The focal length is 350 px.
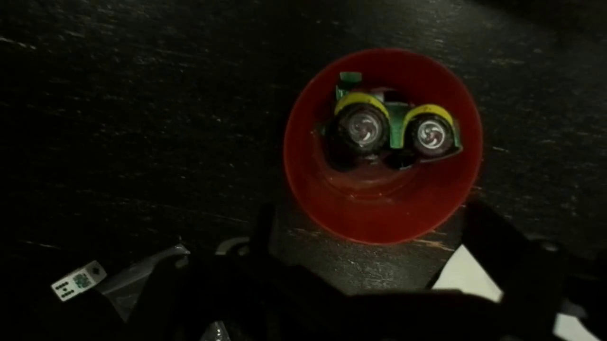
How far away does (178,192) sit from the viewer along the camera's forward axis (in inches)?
10.56

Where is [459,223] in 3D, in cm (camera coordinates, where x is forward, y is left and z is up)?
(26.6, -11.7, -3.8)

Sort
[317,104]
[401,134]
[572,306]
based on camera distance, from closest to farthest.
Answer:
[572,306], [401,134], [317,104]

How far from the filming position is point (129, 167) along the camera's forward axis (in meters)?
0.266

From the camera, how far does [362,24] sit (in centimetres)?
24.1

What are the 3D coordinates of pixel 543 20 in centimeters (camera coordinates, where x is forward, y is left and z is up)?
(23.6, -16.1, 10.4)

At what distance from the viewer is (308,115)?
236mm

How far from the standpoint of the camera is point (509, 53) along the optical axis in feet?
0.791

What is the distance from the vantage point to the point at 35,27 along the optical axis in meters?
0.250

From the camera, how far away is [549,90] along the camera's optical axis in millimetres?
244

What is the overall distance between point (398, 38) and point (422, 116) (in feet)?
0.258

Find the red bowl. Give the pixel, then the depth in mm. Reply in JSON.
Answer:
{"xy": [374, 212], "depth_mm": 249}

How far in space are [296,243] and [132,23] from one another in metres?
0.201

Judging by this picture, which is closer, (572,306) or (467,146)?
(572,306)

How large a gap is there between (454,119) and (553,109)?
0.340 feet

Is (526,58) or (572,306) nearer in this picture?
(572,306)

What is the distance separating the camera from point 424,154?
19.1 centimetres

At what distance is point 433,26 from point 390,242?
15.0 cm
